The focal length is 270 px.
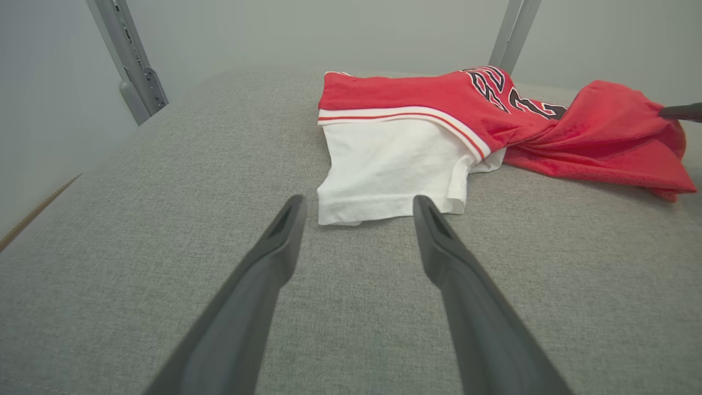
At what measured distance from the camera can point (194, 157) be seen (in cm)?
25.3

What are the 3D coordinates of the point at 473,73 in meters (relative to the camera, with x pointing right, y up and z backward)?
(0.123, 0.116, -0.266)

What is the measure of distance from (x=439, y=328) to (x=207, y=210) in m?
0.184

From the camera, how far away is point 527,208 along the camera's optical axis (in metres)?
0.216

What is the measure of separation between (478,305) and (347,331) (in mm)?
115

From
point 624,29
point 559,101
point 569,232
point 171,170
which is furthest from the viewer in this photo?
point 624,29

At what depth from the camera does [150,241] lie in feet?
0.616

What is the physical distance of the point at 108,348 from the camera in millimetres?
147

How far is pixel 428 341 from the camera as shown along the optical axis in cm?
15.6

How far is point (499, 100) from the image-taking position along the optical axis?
0.940 feet

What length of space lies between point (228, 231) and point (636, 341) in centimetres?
27.7

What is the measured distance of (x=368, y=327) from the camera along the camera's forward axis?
0.522 ft

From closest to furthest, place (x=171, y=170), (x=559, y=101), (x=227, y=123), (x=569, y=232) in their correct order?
(x=569, y=232) < (x=171, y=170) < (x=227, y=123) < (x=559, y=101)

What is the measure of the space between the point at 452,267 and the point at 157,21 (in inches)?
36.96

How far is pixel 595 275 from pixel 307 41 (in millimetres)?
747

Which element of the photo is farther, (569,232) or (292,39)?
(292,39)

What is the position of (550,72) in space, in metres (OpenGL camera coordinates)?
(0.550, 0.321, -0.713)

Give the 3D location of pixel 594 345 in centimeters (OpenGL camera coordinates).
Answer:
(14.9, -9.5, -15.4)

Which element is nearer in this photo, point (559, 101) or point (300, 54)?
point (559, 101)

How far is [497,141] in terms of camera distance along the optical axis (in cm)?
22.7

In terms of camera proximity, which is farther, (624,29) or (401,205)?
(624,29)

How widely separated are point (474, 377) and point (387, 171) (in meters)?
0.149

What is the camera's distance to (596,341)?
0.511 feet
